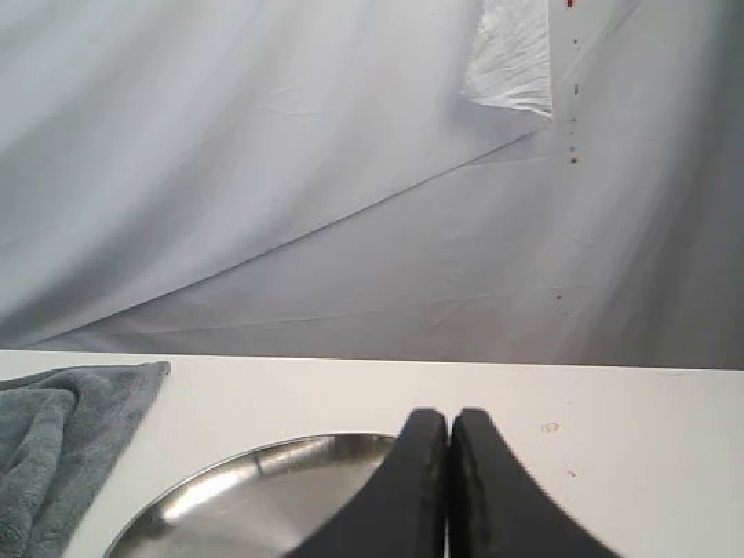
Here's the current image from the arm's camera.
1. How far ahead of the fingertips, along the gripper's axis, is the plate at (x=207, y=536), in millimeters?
Still 275 millimeters.
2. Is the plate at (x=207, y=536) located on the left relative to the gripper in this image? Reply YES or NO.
YES
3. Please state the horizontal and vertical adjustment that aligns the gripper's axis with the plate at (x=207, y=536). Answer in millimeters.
It's 154 millimeters to the left and 232 millimeters down in the gripper's frame.
